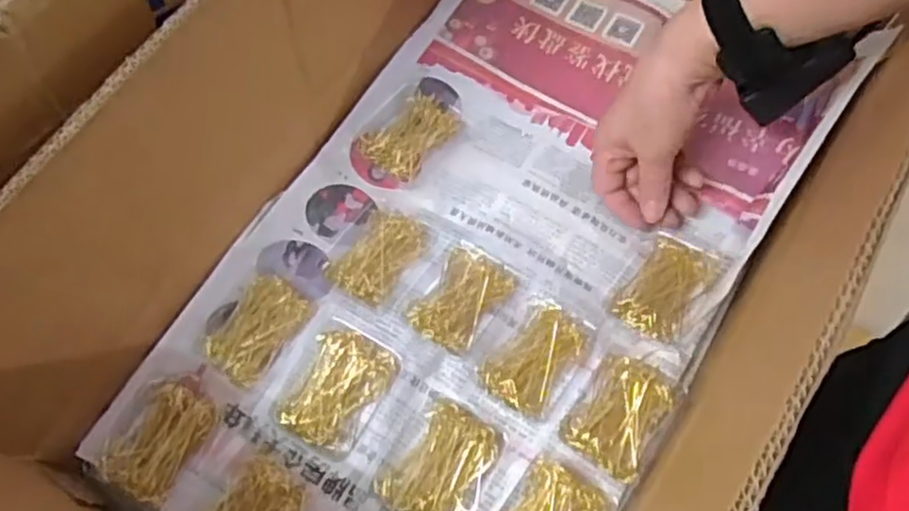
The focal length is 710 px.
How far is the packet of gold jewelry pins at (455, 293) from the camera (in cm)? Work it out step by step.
Edge pixels: (492, 259), (431, 341)
Real size ≈ 6.9 cm
Apparent size = √((492 - 431)² + (341 - 259)²) = 102 px
Distance = focal length · real size / apparent size = 710 · 6.9 / 102 = 48.0 cm
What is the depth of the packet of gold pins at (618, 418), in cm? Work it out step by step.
Edge pixels: (654, 366), (590, 460)
Real size ≈ 7.1 cm
Apparent size = √((654 - 590)² + (460 - 366)²) = 114 px
Distance = focal length · real size / apparent size = 710 · 7.1 / 114 = 44.2 cm
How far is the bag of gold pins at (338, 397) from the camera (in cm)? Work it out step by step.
Edge pixels: (369, 337), (307, 443)
Real size ≈ 7.8 cm
Apparent size = √((369 - 307)² + (443 - 337)²) = 123 px
Distance = focal length · real size / apparent size = 710 · 7.8 / 123 = 45.0 cm
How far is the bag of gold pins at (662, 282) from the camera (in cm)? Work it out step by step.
Edge pixels: (698, 245), (636, 331)
Real size ≈ 7.3 cm
Apparent size = √((698 - 636)² + (331 - 245)²) = 106 px
Distance = focal length · real size / apparent size = 710 · 7.3 / 106 = 48.9 cm
